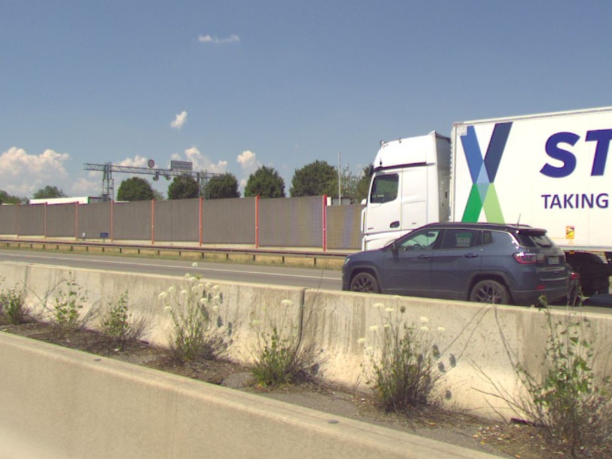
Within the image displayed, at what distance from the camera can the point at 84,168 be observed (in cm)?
5807

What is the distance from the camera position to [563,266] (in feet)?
32.8

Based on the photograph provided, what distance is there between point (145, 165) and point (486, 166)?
50.1 meters

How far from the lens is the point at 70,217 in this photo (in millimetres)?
60474

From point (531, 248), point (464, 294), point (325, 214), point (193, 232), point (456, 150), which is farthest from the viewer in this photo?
point (193, 232)

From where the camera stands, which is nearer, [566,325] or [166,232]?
[566,325]

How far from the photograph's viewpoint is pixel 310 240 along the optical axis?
4028cm

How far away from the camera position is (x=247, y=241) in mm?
44342

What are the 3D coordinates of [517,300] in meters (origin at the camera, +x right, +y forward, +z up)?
(3.38, 10.44, -1.11)

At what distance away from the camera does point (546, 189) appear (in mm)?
13877

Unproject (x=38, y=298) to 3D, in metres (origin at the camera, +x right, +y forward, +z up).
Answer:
(-3.97, 10.01, -0.99)

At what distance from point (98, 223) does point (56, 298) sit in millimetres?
49796

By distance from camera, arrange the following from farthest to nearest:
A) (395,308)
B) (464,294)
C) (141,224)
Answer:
(141,224) > (395,308) > (464,294)

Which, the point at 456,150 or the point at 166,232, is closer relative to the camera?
the point at 456,150

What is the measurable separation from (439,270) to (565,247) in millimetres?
2211

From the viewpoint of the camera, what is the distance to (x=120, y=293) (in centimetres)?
842

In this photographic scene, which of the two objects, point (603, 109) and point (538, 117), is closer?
point (603, 109)

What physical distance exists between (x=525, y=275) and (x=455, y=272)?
1222mm

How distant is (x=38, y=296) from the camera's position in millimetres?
10020

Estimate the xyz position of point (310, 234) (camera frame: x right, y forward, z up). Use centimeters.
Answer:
(32, 4023, -30)

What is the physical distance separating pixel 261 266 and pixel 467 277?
20.1 m

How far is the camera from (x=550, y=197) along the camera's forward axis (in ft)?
45.3

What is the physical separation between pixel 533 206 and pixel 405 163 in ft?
11.8
